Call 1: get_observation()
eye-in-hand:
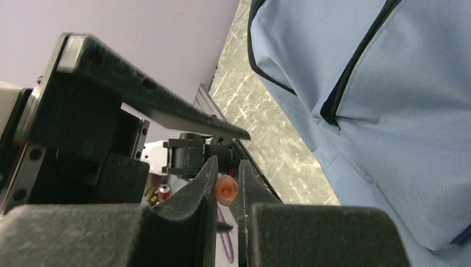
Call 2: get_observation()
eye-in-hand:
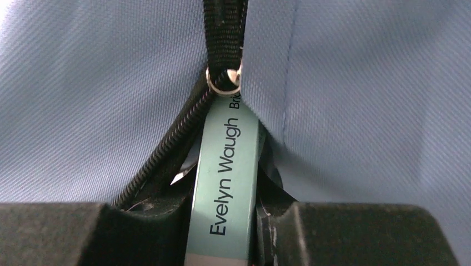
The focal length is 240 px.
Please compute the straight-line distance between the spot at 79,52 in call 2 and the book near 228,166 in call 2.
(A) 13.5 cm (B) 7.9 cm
B
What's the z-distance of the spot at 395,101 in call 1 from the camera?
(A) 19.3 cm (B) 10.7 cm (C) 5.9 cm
A
